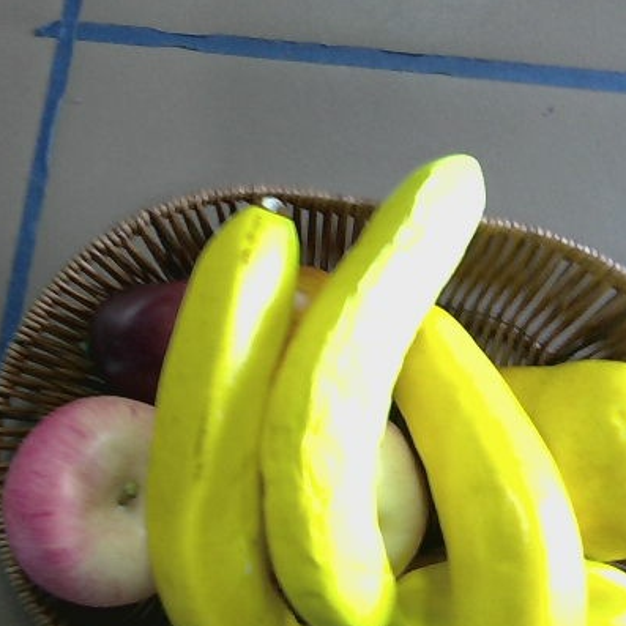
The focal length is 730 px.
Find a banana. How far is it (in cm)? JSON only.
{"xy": [328, 399], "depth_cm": 23.6}
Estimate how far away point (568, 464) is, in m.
0.263
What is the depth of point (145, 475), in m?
0.274
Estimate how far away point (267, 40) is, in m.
0.364
